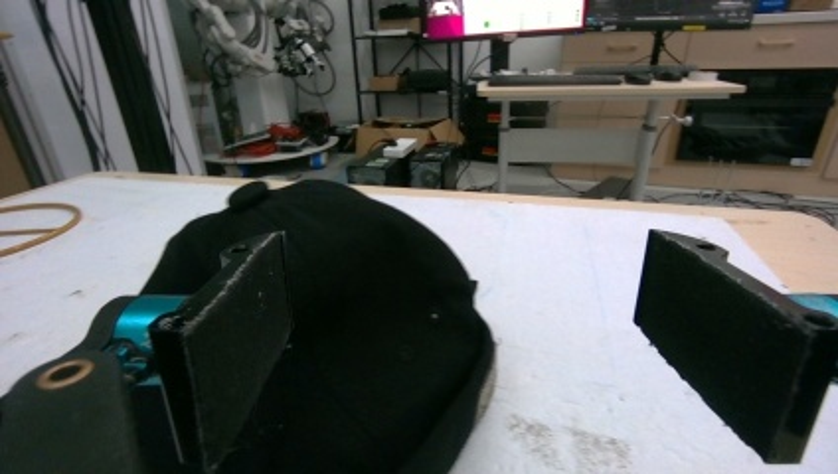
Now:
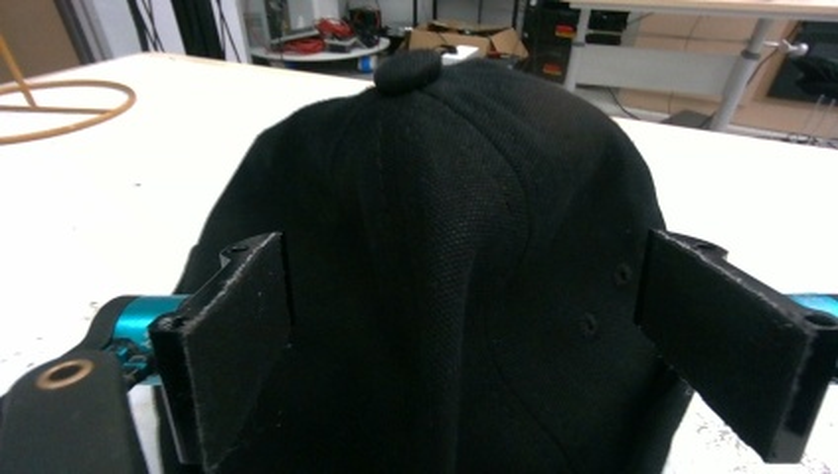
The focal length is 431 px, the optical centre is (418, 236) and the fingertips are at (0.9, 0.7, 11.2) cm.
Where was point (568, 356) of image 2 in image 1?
[385, 377]
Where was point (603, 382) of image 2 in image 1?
[414, 393]
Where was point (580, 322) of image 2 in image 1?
[398, 351]
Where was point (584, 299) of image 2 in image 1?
[401, 334]
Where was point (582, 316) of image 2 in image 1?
[400, 347]
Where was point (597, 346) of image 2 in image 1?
[413, 367]
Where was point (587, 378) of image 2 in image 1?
[401, 391]
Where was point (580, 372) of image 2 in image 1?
[394, 387]
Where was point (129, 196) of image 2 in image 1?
[67, 303]
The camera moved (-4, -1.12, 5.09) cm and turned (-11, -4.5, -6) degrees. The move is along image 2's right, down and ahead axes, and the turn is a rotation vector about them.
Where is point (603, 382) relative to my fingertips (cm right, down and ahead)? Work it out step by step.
In image 1: (414, 393)
Lens distortion: small
With the camera's turn undone = (414, 393) rotated by (11, 4.5, 6) degrees = (436, 305)
Disparity in x = 436 - 603 = -167 px
Pixels from centre = 436 - 418 = 18 px
Depth = (focal length × move right - pixels from centre × move ahead) / disparity = (431 × (-4) - 18 × 5.09) / (-167) = (-1724 - 91.62) / (-167) = -1815.62 / (-167) = 10.9 cm
Right of the camera = (x - centre x) × depth / focal length = (603 - 418) × 10.9 / 431 = 4.7 cm
Down from the camera = (y - centre y) × depth / focal length = (382 - 236) × 10.9 / 431 = 3.7 cm
From the fingertips = (right, down, depth) - fingertips = (4.7, 3.7, 10.9) - (0.9, 0.7, 11.2) = (3.8, 3.0, -0.3) cm
Between the fingers? no
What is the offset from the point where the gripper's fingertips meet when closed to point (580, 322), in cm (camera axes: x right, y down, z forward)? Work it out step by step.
In image 1: (398, 351)
Lens distortion: small
With the camera's turn undone = (398, 351) rotated by (11, 4.5, 6) degrees = (425, 265)
Disparity in x = 425 - 580 = -155 px
Pixels from centre = 425 - 418 = 7 px
Depth = (focal length × move right - pixels from centre × move ahead) / disparity = (431 × (-4) - 7 × 5.09) / (-155) = (-1724 - 35.63) / (-155) = -1759.63 / (-155) = 11.4 cm
Right of the camera = (x - centre x) × depth / focal length = (580 - 418) × 11.4 / 431 = 4.3 cm
Down from the camera = (y - centre y) × depth / focal length = (322 - 236) × 11.4 / 431 = 2.3 cm
From the fingertips = (right, down, depth) - fingertips = (4.3, 2.3, 11.4) - (0.9, 0.7, 11.2) = (3.4, 1.6, 0.2) cm
Between the fingers? maybe
